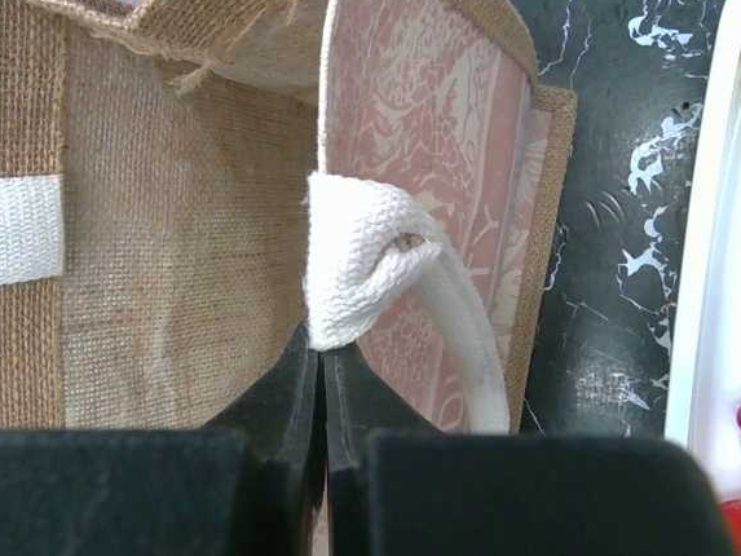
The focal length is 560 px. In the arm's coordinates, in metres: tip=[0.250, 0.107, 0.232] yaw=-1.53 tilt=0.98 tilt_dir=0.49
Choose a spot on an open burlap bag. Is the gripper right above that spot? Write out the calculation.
Open burlap bag: pixel (170, 229)
Going straight down, the gripper lands at: (523, 282)
Error right in the picture ≈ -0.070 m
Error up in the picture ≈ 0.029 m
Picture right, in the arm's axes = (cos(yaw), sin(yaw)) = (cos(-1.53), sin(-1.53)) = (0.041, -0.999)
Picture up, in the arm's axes = (-sin(yaw), cos(yaw)) = (0.999, 0.041)
Move = error right × picture right + error up × picture up = -0.070 × (0.041, -0.999) + 0.029 × (0.999, 0.041) = (0.026, 0.071) m
Target = tip + move = (0.250, 0.107) + (0.026, 0.071) = (0.276, 0.178) m
Length of the move = √(0.026² + 0.071²) = 0.076 m
Lined up (within 0.02 m)? 0.076 ≥ 0.02, so no
